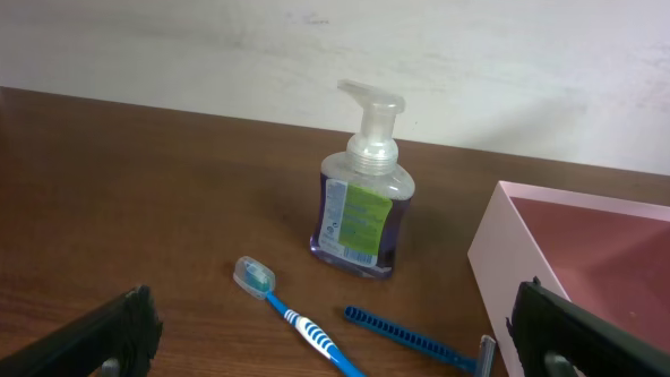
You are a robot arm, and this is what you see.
Q: How distant is the bottle at pixel (366, 183) from the gripper fingertips?
A: 0.200 m
Q: Camera distance of the blue-and-white toothbrush at pixel (255, 279)?
A: 0.299 m
Q: How much left-right adjustment before the fingers are lined up with the blue-and-white toothbrush at pixel (255, 279)?
A: Left by 0.068 m
